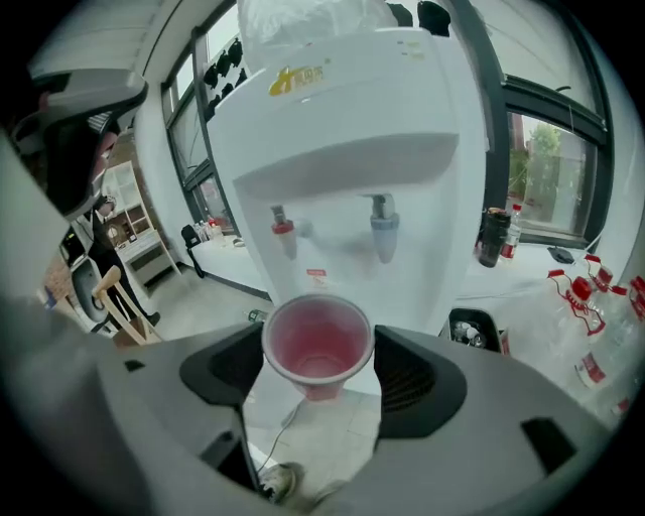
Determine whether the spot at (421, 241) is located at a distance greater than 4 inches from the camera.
yes
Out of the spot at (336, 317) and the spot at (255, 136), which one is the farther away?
the spot at (255, 136)
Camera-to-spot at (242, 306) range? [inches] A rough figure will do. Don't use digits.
forty-one inches
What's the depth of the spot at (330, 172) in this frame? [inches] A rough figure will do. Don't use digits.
six inches
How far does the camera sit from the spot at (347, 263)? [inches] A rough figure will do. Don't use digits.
nine inches
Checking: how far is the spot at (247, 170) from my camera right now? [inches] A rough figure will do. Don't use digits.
six inches
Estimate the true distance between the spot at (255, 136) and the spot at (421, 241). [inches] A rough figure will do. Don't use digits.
eight inches
